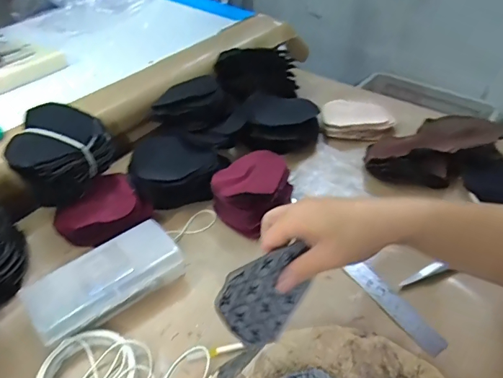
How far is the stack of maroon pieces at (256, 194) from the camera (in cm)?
57.7
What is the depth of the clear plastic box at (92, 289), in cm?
46.9
